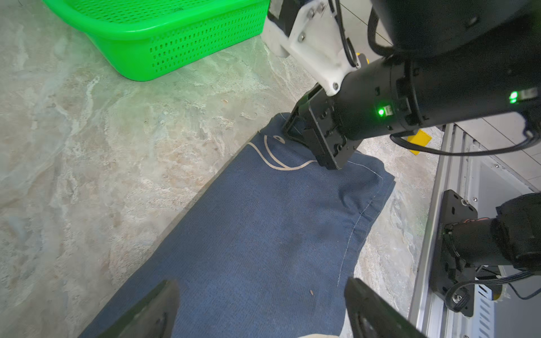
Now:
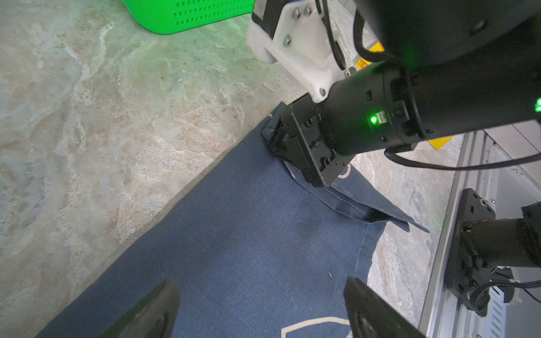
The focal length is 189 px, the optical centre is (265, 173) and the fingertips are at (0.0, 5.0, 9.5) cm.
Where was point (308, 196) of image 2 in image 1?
[289, 216]
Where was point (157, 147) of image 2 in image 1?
[144, 188]
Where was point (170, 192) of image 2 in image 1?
[157, 229]
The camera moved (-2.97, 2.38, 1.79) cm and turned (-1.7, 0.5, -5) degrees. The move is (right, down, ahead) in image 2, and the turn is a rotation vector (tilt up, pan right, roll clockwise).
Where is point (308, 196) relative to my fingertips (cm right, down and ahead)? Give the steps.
Same point in image 1: (289, 216)
Lens distortion: small
Without the rotation = (289, 216) rotated by (1.7, -0.5, 5) degrees = (284, 212)
Parallax in x = 284 − 308 = -24 px
Pixels from centre = 284 − 265 = 19 px
Depth = (focal length × move right − pixels from centre × move ahead) / parallax = (189 × (-2.97) − 19 × 1.79) / (-24) = (-561.33 − 34.01) / (-24) = -595.34 / (-24) = 24.8 cm
Right of the camera ≈ 5.7 cm
Down from the camera ≈ 2.8 cm
From the fingertips = (right, down, depth) − fingertips = (5.7, 2.8, 24.8) − (0.0, 5.0, 9.5) = (5.7, -2.2, 15.3) cm
Is that point where the fingertips would close? no
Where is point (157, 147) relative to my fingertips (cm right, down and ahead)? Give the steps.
Same point in image 1: (144, 188)
Lens distortion: small, but non-square pixels can throw off triangulation
Estimated depth ≈ 20.5 cm
Right of the camera ≈ -11.6 cm
Down from the camera ≈ -2.6 cm
From the fingertips = (right, down, depth) − fingertips = (-11.6, -2.6, 20.5) − (0.0, 5.0, 9.5) = (-11.6, -7.6, 11.0) cm
Is that point where the fingertips would close? no
